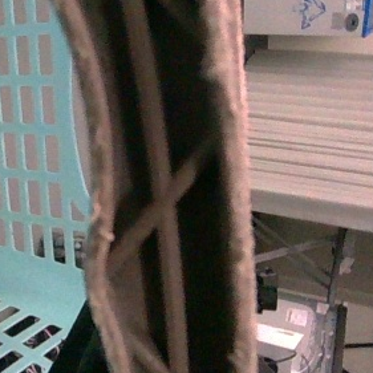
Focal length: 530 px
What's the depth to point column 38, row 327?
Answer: 11.3 inches
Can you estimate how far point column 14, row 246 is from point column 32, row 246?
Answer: 0.6 inches
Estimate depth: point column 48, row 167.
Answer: 11.2 inches
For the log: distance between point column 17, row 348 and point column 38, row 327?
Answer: 0.8 inches
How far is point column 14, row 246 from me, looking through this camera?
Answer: 12.2 inches
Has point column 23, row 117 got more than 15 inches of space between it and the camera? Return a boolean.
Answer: false
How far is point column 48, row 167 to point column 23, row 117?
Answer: 1.2 inches
